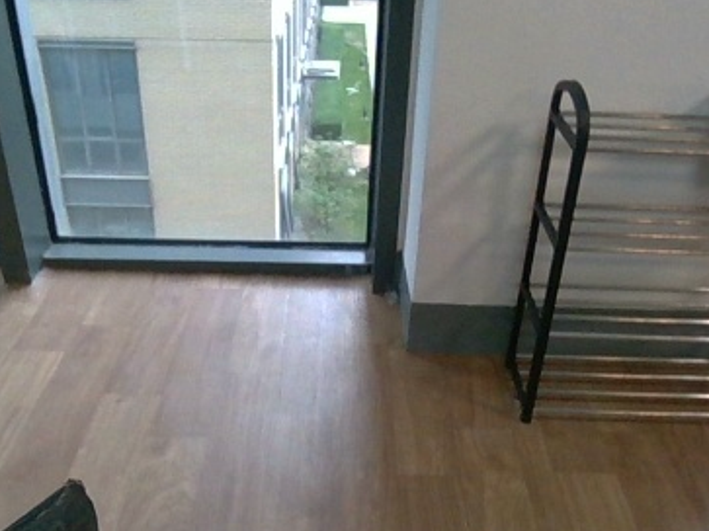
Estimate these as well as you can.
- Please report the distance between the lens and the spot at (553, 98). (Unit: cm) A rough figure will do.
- Around 118 centimetres
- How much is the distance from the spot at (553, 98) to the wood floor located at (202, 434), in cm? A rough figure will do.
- Around 73 centimetres
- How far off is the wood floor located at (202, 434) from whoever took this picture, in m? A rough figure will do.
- Around 1.19 metres
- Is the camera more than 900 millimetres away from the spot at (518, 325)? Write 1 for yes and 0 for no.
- 1
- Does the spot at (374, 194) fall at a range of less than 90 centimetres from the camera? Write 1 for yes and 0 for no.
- 0
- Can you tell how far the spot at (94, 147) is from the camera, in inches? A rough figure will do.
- Around 70 inches
